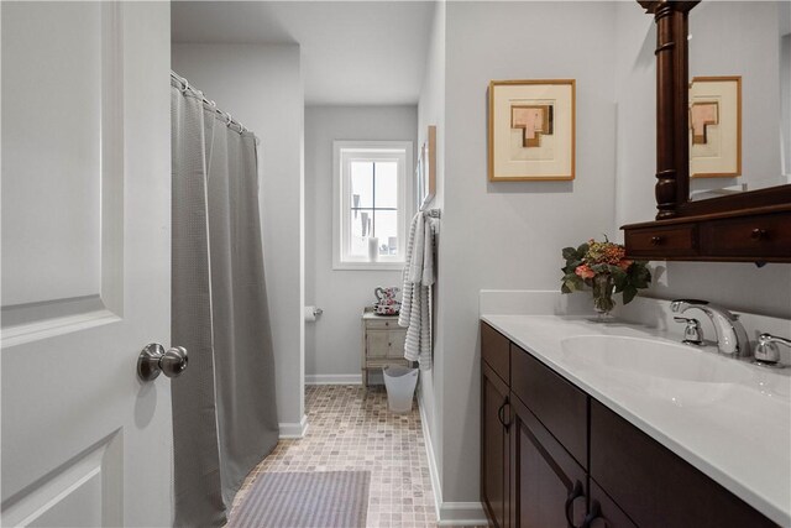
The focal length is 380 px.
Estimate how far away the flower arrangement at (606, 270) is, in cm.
137.8
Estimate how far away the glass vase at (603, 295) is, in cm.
139.7
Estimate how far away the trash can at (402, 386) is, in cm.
271.1
